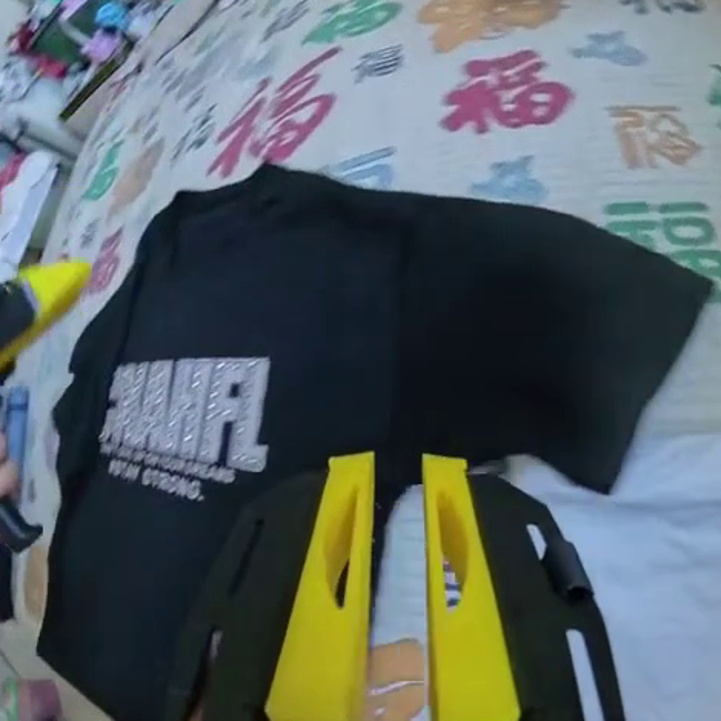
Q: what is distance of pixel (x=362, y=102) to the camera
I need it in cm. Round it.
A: 40cm.
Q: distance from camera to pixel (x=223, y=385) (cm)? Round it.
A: 36cm.
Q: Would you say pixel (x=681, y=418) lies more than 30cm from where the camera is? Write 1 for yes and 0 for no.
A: 0
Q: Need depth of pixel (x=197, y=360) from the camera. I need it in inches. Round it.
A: 15in.
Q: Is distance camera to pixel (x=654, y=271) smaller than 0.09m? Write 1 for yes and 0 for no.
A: 0
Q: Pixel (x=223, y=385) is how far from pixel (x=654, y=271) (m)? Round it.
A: 0.33m.
